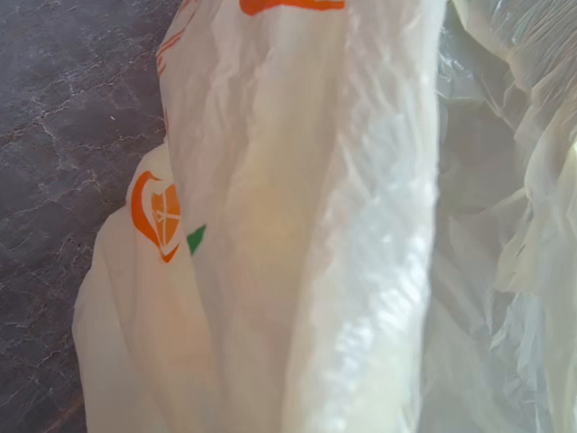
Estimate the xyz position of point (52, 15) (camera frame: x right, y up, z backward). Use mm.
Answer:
(-200, 158, -326)

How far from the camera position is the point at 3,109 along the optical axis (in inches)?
11.29

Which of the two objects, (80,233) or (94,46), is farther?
(94,46)

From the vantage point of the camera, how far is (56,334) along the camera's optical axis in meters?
0.243

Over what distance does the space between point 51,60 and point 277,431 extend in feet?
1.135

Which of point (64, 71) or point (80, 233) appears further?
point (64, 71)

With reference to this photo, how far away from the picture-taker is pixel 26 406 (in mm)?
225

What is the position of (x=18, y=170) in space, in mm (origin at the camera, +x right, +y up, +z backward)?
(-196, 31, -274)

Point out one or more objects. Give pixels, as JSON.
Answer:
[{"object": "pale-yellow plastic bag", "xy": [323, 193]}]

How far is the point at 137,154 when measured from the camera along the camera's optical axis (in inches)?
11.89

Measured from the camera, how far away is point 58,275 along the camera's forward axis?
10.07 inches

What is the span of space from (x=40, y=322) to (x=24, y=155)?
11.6 centimetres

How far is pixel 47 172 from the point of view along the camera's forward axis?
278mm

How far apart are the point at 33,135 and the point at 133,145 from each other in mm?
71

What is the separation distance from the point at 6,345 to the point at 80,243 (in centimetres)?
7.4

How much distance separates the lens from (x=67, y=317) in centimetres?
24.9

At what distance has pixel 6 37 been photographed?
0.308 meters
